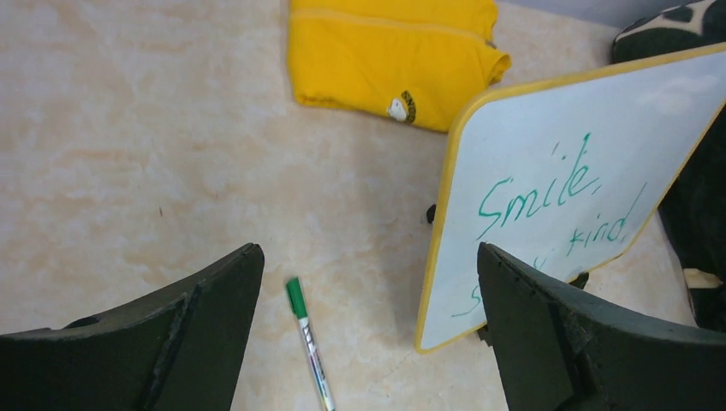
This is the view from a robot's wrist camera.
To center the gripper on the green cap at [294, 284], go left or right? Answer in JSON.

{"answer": "left"}

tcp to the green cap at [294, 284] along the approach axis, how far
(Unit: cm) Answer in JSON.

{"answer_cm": 10.3}

